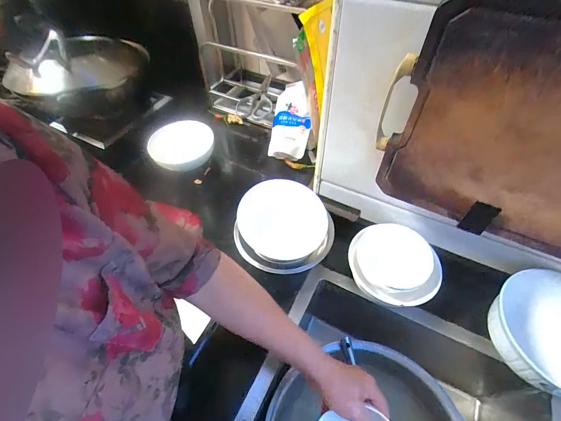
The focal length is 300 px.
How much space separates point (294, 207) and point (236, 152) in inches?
18.78

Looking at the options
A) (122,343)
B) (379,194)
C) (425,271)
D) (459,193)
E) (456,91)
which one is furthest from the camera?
(379,194)

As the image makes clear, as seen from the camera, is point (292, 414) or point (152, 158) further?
point (152, 158)

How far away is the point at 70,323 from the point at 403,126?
0.39 meters

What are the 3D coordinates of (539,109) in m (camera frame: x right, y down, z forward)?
(0.262, -0.102, 0.299)

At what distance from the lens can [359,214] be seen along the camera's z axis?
0.57 metres

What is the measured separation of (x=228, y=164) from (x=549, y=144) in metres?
0.82

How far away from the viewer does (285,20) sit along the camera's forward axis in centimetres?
63.7

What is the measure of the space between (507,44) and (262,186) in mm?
367

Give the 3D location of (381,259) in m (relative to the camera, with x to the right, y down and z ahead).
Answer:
(0.167, 0.081, 0.491)

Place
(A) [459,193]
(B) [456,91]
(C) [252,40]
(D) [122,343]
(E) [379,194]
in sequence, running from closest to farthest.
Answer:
1. (D) [122,343]
2. (B) [456,91]
3. (A) [459,193]
4. (E) [379,194]
5. (C) [252,40]

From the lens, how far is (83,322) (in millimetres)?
213

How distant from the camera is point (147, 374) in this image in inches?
10.98

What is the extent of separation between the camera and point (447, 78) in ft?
1.00

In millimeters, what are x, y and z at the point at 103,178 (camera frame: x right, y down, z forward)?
(-154, -28, 258)

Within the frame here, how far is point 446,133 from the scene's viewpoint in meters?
0.36

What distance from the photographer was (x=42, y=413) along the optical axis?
0.19 metres

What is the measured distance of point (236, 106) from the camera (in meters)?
0.83

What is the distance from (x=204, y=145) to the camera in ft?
2.35

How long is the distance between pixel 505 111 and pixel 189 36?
84.5 cm

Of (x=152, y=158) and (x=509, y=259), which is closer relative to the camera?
(x=509, y=259)

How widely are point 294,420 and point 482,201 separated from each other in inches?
18.69

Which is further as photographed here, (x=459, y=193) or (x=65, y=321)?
(x=459, y=193)
